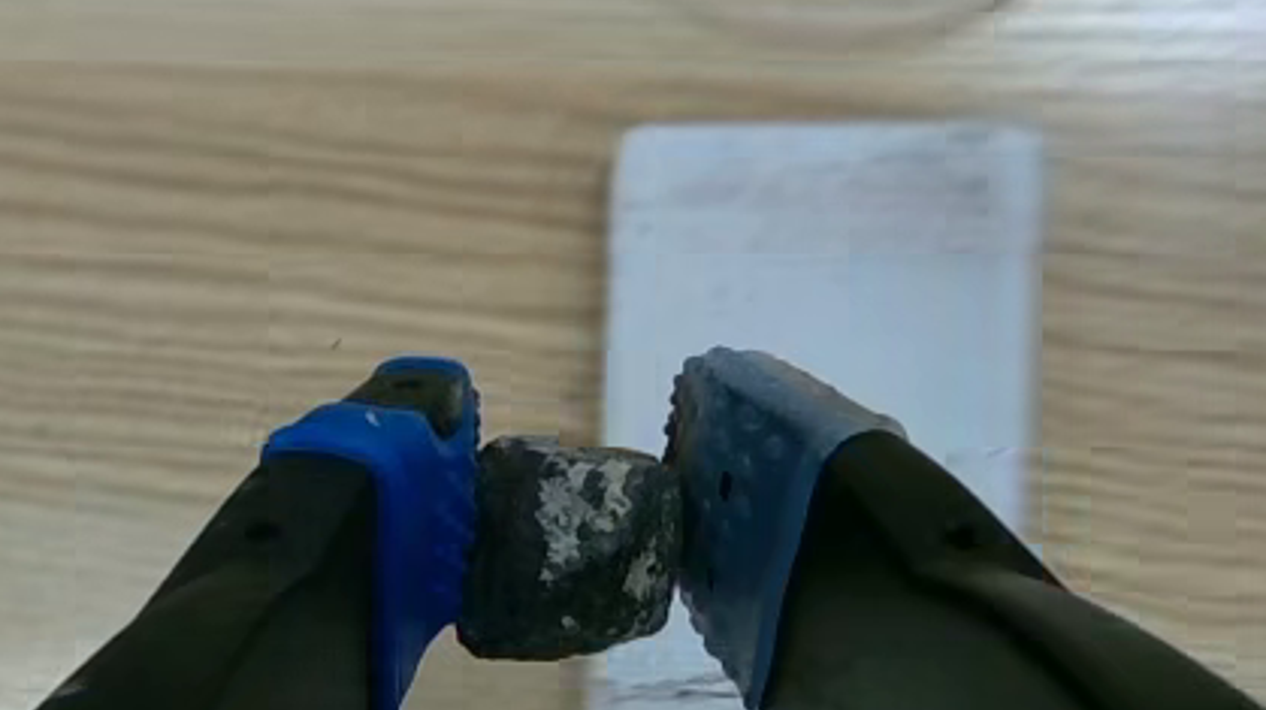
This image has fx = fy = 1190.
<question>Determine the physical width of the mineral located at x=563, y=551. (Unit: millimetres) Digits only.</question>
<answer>21</answer>
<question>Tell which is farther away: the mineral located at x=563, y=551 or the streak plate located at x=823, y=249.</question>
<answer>streak plate</answer>
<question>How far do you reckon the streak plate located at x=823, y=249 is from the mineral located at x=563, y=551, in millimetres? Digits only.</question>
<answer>73</answer>
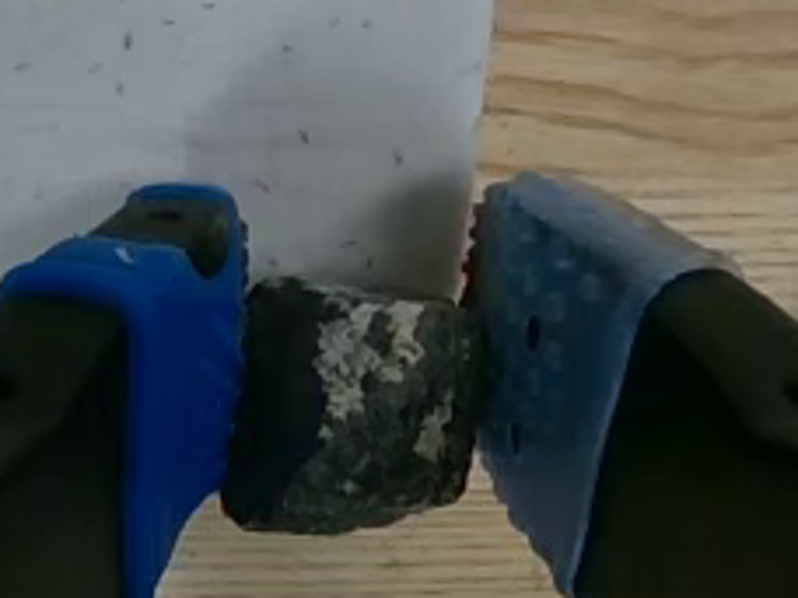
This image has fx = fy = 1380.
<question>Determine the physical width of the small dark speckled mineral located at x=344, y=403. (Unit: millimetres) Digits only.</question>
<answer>22</answer>
